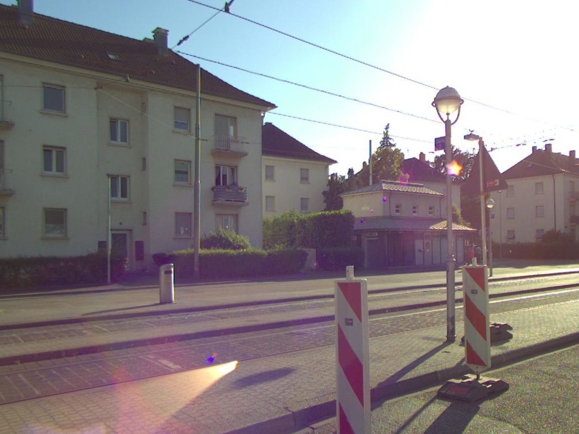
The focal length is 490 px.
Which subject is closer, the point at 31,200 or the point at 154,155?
the point at 31,200

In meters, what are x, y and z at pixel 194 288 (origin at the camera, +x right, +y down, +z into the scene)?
(-3.60, 2.63, 19.10)

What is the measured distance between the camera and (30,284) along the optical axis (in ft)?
66.9

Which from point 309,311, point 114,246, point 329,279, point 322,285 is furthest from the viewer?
point 114,246

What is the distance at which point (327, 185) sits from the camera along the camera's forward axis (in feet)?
171

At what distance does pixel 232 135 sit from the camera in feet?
101

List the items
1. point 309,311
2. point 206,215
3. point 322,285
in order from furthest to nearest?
point 206,215, point 322,285, point 309,311

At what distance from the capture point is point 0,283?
64.9ft

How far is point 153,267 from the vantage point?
27.3 meters

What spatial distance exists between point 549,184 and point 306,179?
31739 millimetres

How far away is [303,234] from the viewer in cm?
3325

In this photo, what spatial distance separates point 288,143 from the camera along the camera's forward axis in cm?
5132

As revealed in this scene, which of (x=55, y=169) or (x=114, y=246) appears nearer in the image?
(x=55, y=169)

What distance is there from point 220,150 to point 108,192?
646 cm

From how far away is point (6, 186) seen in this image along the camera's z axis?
23185 mm

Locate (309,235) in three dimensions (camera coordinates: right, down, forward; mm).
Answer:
(1382, 1186, 33266)

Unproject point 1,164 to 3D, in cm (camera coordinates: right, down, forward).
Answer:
(-1296, -224, 2373)

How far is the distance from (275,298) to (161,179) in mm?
15477

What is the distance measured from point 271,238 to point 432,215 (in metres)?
12.7

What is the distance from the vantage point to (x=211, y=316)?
11.6 meters

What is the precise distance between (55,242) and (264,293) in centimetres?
1353

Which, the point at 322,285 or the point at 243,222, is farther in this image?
the point at 243,222

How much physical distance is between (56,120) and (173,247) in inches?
326
